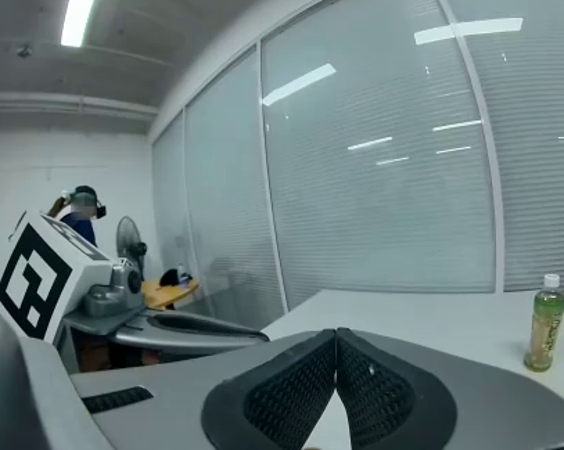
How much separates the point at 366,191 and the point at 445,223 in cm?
34.4

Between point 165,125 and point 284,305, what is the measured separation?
2241mm

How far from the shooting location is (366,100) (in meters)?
0.773

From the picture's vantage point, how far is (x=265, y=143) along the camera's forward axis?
3.861 feet

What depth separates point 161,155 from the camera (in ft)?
7.498

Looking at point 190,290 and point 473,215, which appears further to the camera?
point 190,290

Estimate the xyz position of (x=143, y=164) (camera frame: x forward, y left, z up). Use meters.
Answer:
(2.527, 1.794, 0.762)

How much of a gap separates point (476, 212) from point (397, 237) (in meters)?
0.320

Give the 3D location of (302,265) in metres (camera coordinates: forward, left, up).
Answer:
(1.084, -0.105, -0.211)

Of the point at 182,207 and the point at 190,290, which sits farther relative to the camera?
the point at 182,207

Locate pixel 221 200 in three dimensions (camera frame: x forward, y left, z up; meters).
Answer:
(1.504, 0.434, 0.175)

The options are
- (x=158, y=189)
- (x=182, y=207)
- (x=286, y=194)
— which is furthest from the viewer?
(x=158, y=189)

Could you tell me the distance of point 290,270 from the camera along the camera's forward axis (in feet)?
3.768

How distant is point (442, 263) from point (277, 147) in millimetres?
982

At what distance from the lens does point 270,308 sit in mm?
1284

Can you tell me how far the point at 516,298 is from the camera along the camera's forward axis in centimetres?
40.3

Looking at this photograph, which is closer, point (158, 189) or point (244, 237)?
point (244, 237)

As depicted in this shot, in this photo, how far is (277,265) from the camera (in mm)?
1184

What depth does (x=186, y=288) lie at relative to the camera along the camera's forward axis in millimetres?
1405

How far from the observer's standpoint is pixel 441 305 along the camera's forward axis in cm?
56.2

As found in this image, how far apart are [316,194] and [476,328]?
82.9 centimetres

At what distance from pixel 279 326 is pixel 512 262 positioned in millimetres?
884

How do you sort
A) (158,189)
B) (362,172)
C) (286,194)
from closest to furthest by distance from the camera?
(362,172) < (286,194) < (158,189)
